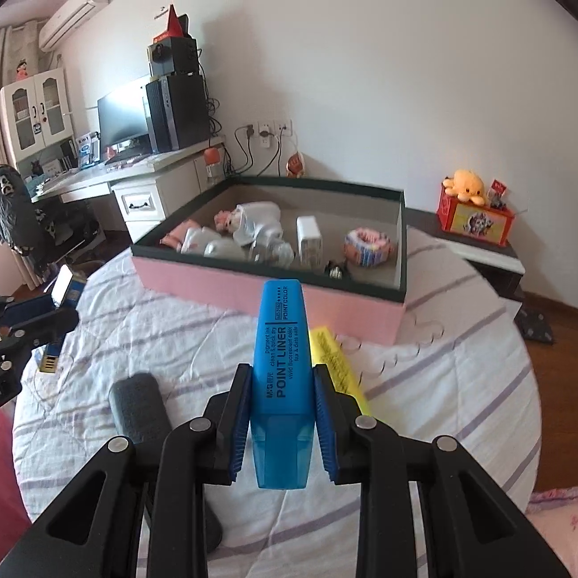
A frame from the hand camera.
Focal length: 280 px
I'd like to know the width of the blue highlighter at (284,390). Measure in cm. 2.5 cm.
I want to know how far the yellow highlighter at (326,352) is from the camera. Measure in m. 0.206 m.
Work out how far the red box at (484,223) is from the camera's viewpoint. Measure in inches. 34.9 in.
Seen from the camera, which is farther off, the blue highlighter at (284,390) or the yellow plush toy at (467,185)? The yellow plush toy.
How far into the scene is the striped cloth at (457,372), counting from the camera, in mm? 188 mm.
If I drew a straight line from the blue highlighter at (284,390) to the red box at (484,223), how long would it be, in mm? 1222 mm.
